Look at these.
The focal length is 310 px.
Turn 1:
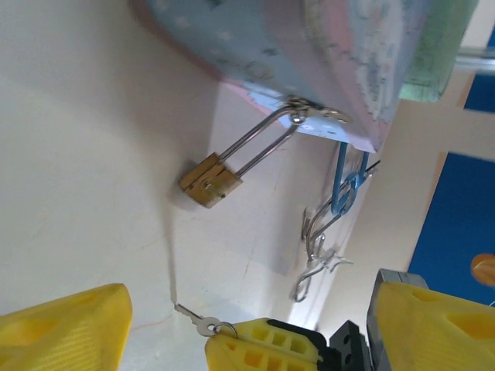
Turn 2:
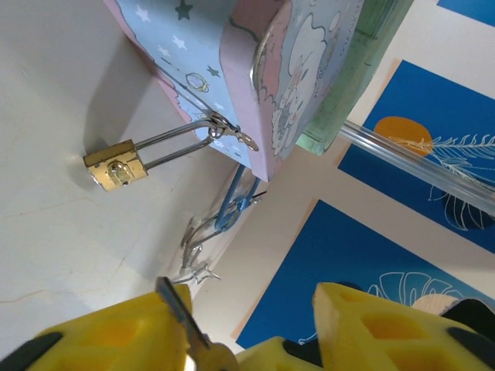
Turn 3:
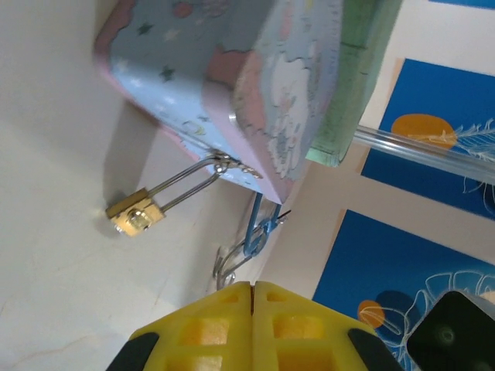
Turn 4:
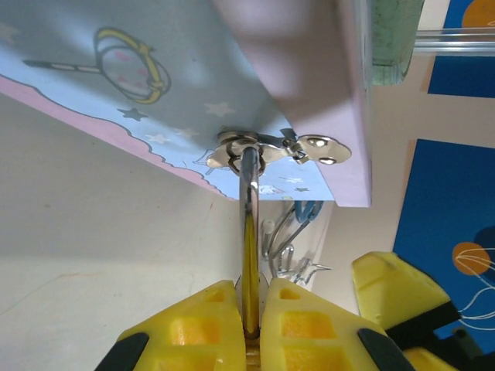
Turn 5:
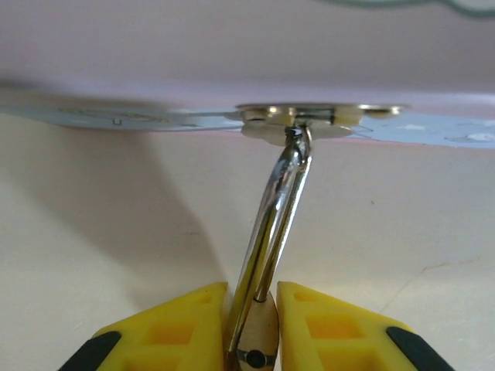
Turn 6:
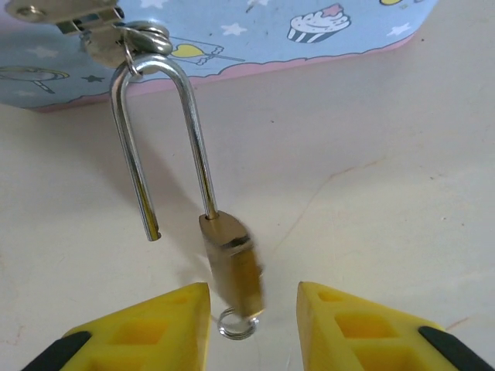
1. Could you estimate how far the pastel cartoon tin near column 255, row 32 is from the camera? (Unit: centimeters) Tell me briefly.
The depth is 8.4 cm.
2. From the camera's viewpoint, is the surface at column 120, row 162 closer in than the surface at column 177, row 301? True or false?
false
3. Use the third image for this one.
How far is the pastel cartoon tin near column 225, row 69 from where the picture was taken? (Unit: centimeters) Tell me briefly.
10.9 cm, roughly.
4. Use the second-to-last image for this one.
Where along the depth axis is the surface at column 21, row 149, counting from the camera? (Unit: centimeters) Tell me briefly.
I'd estimate 10.9 cm.
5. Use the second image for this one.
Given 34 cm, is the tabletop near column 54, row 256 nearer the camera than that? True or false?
true
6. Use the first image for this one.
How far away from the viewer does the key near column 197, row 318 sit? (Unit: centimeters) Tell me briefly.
It's roughly 21.2 cm from the lens.
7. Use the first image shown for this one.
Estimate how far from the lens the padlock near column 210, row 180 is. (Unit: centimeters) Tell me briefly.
Around 15.7 cm.
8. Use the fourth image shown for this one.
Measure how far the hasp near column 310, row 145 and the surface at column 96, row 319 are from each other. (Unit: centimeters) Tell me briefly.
Somewhere around 12.6 cm.
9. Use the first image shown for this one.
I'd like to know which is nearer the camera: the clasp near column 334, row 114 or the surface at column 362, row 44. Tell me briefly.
Closer: the surface at column 362, row 44
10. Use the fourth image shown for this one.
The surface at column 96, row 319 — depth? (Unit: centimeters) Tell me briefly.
About 13.8 cm.
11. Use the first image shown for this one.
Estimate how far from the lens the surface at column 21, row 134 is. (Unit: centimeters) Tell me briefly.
9.6 cm or so.
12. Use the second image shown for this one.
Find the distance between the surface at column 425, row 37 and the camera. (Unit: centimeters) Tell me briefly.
Around 58.9 cm.
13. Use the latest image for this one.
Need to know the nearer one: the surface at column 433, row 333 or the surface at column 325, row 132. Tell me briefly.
The surface at column 433, row 333 is nearer.
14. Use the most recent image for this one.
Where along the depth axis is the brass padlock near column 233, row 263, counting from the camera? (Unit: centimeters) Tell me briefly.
Estimated at 9.3 cm.
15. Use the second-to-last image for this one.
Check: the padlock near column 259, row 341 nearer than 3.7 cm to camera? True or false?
false
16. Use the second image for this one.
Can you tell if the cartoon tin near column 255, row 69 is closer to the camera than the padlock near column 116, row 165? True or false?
true
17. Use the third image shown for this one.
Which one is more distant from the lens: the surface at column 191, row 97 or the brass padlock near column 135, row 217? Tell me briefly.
The brass padlock near column 135, row 217 is deeper.
